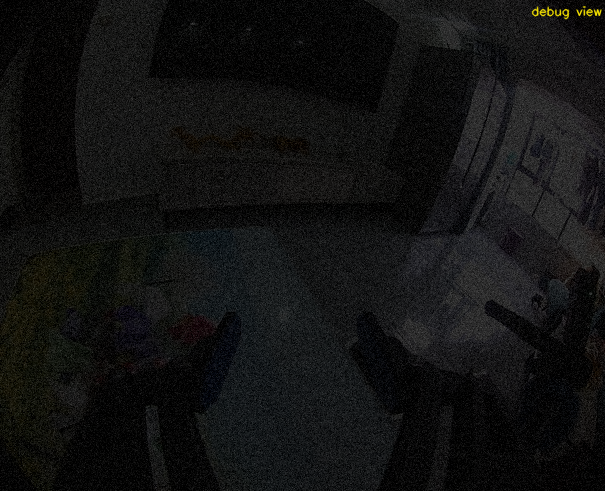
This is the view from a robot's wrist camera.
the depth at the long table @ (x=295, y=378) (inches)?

9.8 inches

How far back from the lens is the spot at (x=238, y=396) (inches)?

8.5 inches

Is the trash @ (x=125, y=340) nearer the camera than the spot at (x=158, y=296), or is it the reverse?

the trash @ (x=125, y=340)

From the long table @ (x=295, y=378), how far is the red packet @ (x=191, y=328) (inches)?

5.3 inches

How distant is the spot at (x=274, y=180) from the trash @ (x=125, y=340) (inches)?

47.8 inches

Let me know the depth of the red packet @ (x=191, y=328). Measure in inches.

9.2 inches

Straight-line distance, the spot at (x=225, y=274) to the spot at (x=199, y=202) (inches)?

36.9 inches

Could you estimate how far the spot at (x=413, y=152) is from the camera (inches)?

66.1 inches

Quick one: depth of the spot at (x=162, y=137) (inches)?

41.0 inches

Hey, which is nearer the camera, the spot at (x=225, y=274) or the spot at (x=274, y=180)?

the spot at (x=225, y=274)

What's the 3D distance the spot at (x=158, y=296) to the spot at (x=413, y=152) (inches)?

80.9 inches

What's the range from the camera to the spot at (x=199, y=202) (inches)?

44.8 inches

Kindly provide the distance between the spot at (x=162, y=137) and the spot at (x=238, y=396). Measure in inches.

54.1 inches

